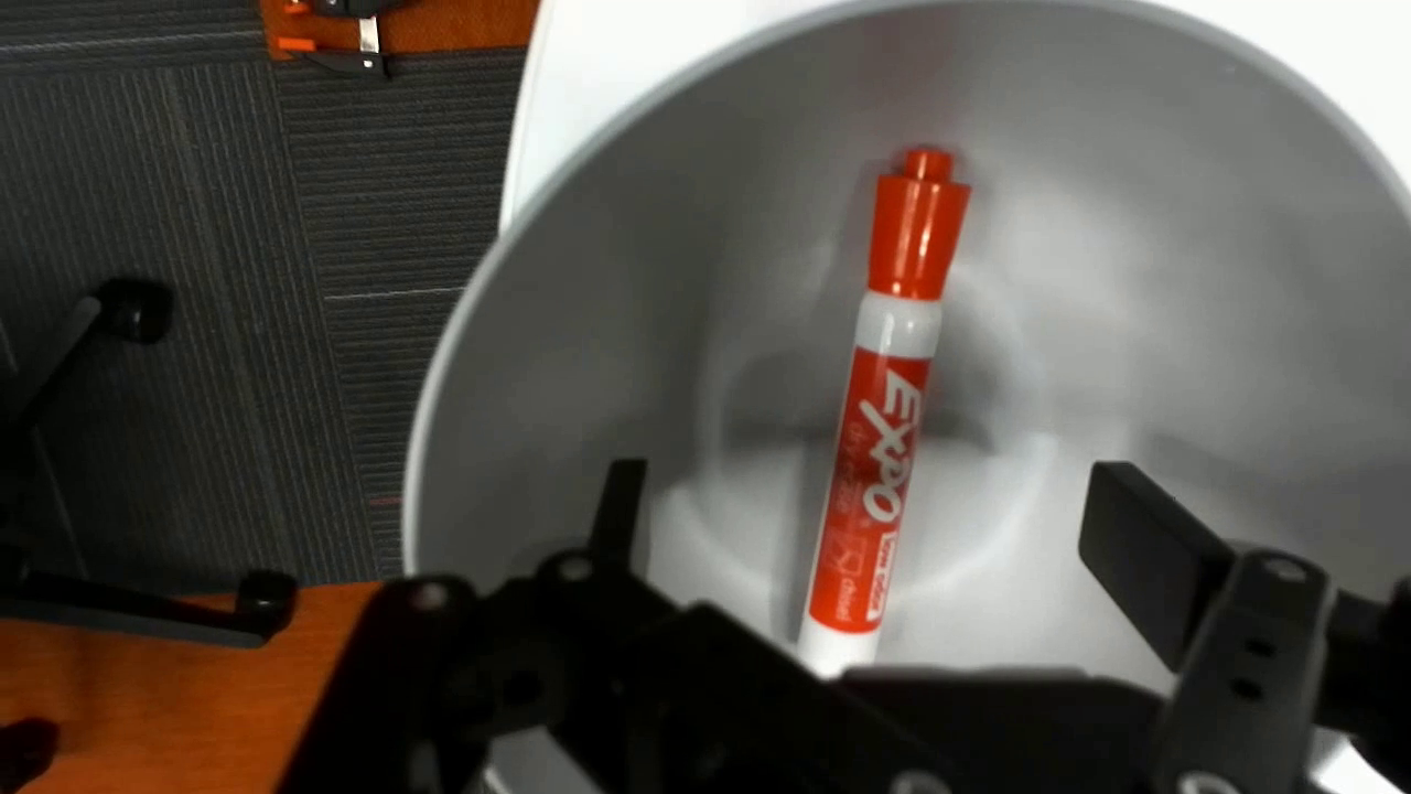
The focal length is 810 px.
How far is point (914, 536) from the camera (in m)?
0.199
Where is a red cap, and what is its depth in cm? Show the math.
Position in the image: (923, 200)
Edges: (897, 295), (933, 149)
Apparent span = sqrt((933 - 897)**2 + (295 - 149)**2) = 150 px
Actual span ~ 2.8 cm
Depth = focal length * actual span / apparent span = 810 * 2.8 / 150 = 15.1 cm
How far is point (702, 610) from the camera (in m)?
0.099
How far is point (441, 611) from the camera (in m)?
0.104
